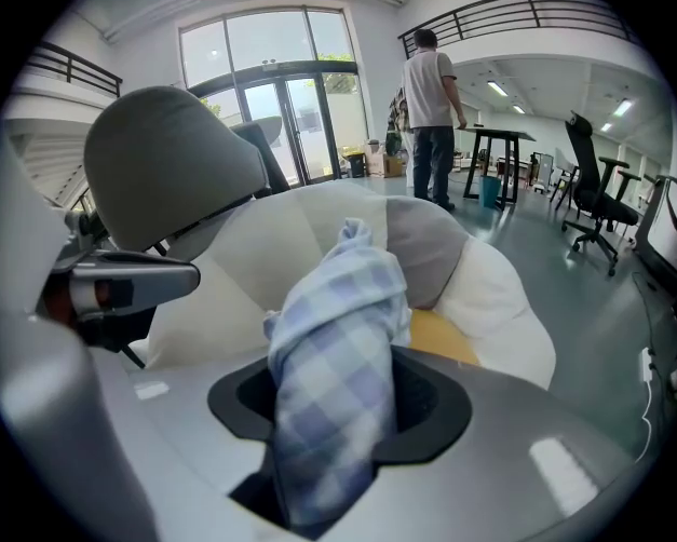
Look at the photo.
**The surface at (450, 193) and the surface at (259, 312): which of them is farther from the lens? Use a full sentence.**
Out of the surface at (450, 193) and the surface at (259, 312), the one further from the camera is the surface at (450, 193).

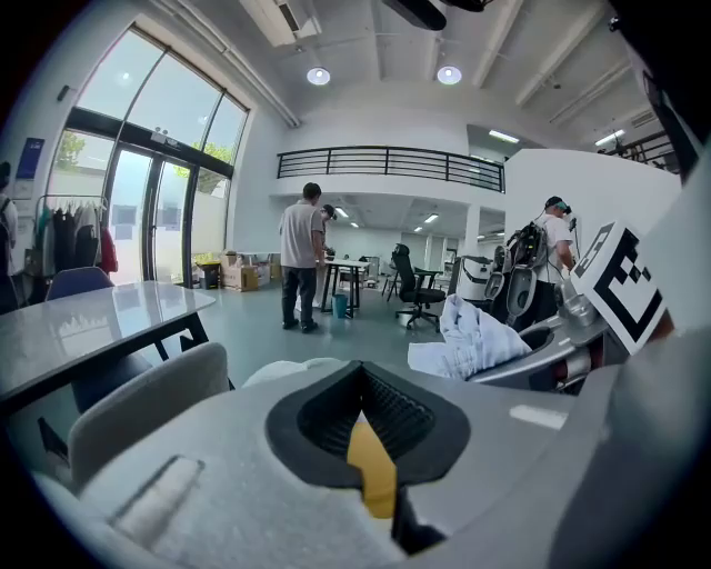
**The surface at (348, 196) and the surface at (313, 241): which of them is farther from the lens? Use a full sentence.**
Out of the surface at (348, 196) and the surface at (313, 241), the one further from the camera is the surface at (348, 196).

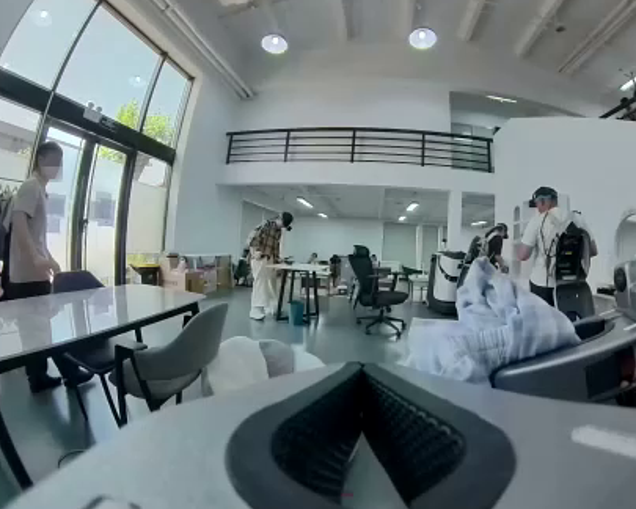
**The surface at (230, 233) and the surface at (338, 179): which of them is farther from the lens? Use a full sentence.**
Out of the surface at (230, 233) and the surface at (338, 179), the one further from the camera is the surface at (230, 233).

